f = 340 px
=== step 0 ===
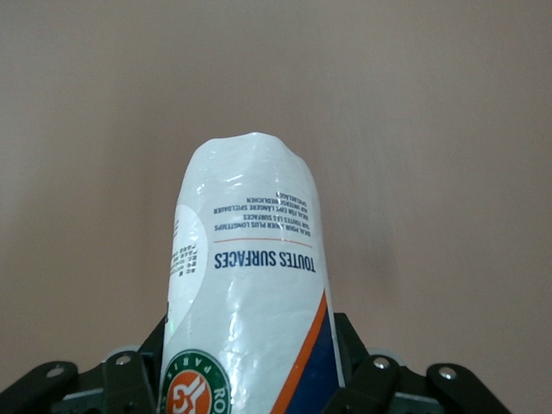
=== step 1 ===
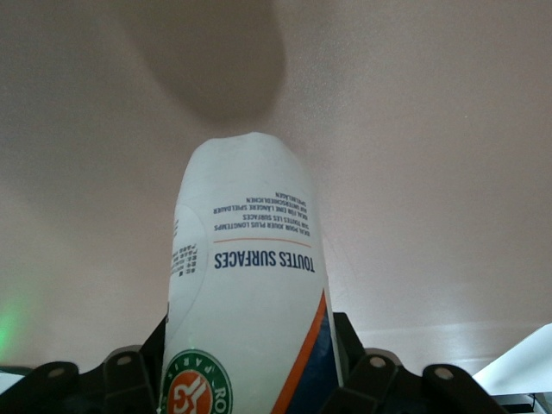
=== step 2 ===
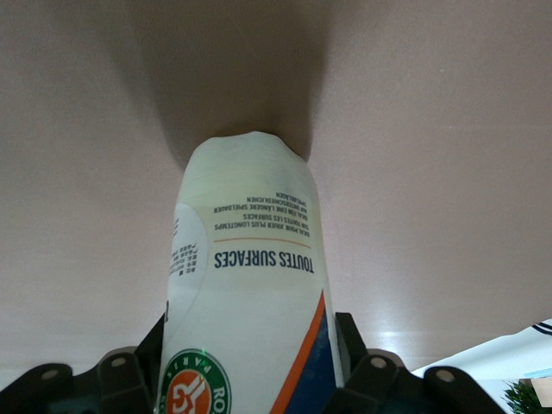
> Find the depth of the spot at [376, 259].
around 30.5 cm
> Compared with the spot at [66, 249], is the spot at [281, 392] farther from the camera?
nope
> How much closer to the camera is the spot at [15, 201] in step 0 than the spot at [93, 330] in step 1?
21.8 cm
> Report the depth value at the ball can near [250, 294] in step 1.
around 11.4 cm
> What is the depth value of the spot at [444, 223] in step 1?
around 32.5 cm
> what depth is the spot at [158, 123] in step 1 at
around 22.1 cm
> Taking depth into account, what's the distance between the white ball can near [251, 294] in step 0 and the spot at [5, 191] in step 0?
around 28.5 cm
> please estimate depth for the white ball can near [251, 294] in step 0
around 11.6 cm
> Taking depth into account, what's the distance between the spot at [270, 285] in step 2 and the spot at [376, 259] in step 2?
around 20.9 cm
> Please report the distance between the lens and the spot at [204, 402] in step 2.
around 10.0 cm
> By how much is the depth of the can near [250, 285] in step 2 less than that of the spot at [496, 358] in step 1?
62.2 cm
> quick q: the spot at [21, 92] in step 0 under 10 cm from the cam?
nope
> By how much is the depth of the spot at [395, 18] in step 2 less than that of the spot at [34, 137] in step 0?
16.8 cm
